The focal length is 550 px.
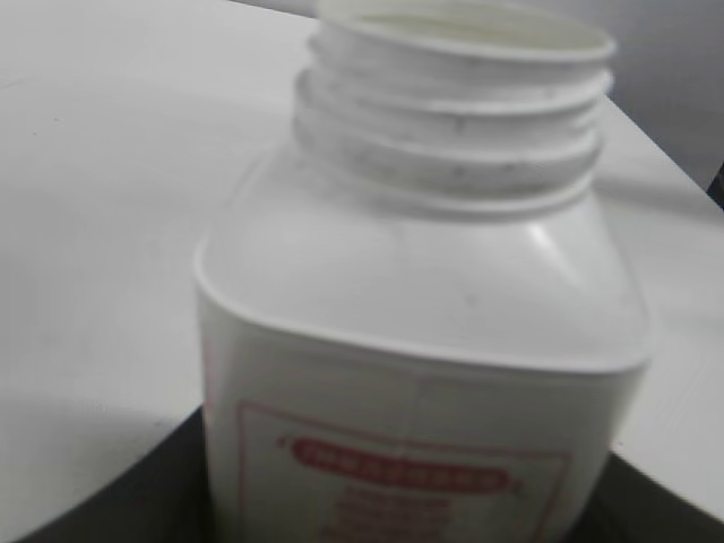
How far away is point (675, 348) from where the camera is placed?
9.07 inches

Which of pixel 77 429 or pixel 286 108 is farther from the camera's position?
pixel 286 108

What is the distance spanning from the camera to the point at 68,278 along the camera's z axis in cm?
18.9

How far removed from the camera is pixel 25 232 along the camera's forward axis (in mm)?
207

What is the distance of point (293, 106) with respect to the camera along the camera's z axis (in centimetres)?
38.1

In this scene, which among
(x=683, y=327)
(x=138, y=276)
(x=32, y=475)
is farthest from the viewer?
(x=683, y=327)

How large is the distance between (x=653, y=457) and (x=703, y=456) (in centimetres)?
2.0

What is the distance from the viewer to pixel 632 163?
1.410ft

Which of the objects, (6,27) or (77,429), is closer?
(77,429)

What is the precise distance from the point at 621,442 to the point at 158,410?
0.463 feet

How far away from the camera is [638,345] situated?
224 millimetres

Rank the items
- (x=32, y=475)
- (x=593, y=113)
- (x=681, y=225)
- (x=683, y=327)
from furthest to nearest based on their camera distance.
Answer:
(x=593, y=113)
(x=681, y=225)
(x=683, y=327)
(x=32, y=475)

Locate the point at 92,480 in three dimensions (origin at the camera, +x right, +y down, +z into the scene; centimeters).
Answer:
(-6.2, 5.2, 13.0)

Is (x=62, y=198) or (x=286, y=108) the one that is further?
(x=286, y=108)

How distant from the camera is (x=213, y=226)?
0.23 metres

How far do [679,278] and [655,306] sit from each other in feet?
0.13

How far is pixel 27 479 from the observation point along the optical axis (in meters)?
0.13

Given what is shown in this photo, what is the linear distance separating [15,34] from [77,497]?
38.1cm

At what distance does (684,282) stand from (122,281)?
0.26 metres

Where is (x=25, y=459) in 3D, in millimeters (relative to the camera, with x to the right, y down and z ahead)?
(-78, 48, 131)

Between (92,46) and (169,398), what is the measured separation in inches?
13.43

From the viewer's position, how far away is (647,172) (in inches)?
16.47

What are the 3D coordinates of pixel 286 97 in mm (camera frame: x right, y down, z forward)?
(-54, -110, 397)
